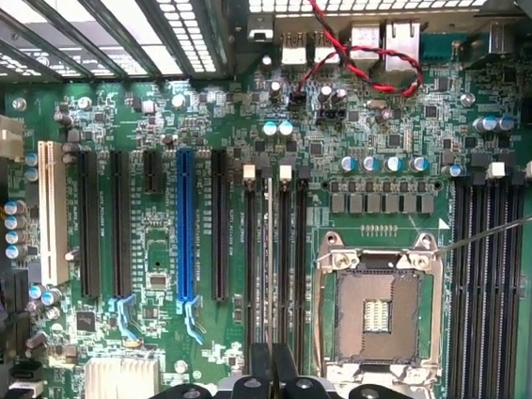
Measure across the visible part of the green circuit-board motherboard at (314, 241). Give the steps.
True size ≈ 28.7 cm
Opposite edges: (18, 261), (480, 230)
Size in pixels = √((480 - 18)² + (261 - 230)²) = 463 px
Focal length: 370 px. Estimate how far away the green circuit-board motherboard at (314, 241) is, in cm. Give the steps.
Distance from the camera = focal length · true size / size in pixels = 370 · 28.7 / 463 = 22.9 cm
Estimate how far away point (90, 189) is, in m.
0.23
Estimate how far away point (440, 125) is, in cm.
21.9
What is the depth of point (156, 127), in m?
0.23
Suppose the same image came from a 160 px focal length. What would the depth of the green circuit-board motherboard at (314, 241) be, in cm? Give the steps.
Distance from the camera = focal length · true size / size in pixels = 160 · 28.7 / 463 = 9.9 cm
